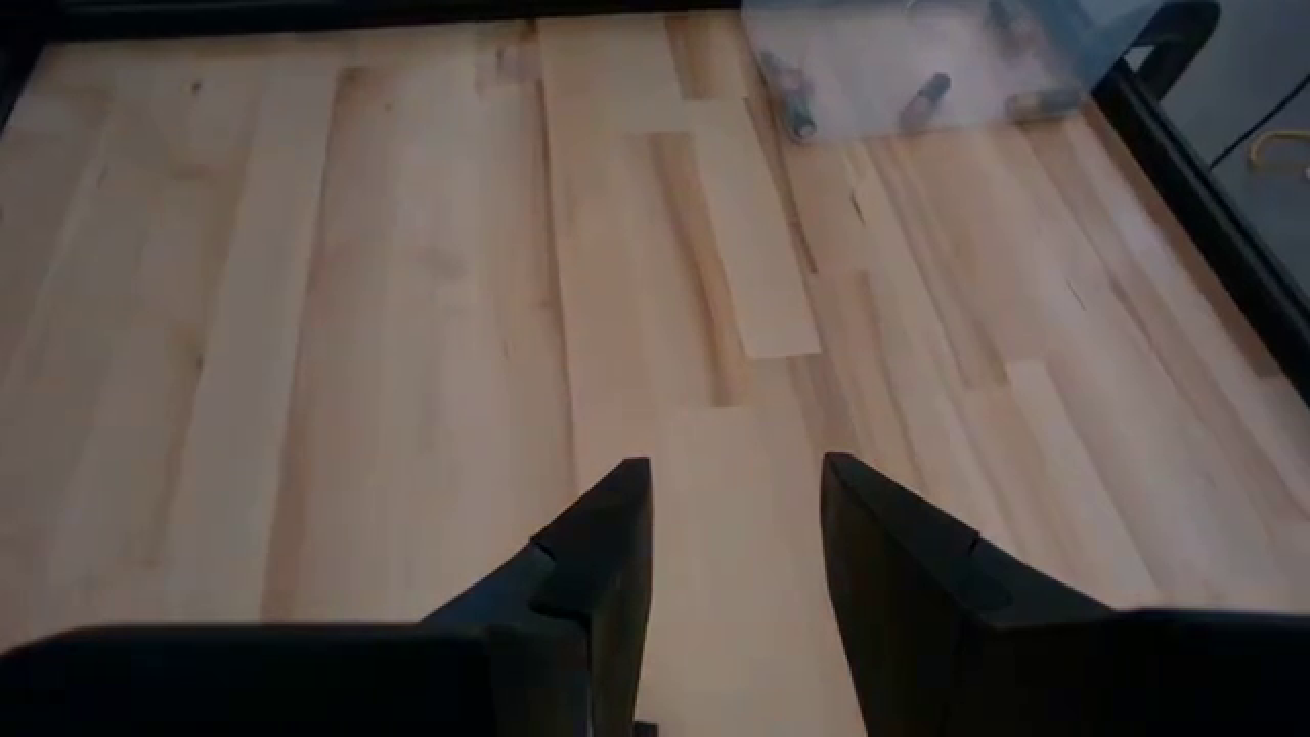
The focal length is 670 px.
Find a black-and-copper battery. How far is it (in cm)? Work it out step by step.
Position in the image: (1049, 103)
Endpoints: (1005, 110), (1082, 98)
Apparent size = sqrt((1082 - 1005)**2 + (110 - 98)**2) = 78 px
Physical size ~ 5.2 cm
Depth = focal length * physical size / apparent size = 670 * 5.2 / 78 = 44.7 cm
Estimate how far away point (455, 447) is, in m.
0.319
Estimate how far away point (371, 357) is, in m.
0.342
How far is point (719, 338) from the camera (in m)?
0.356
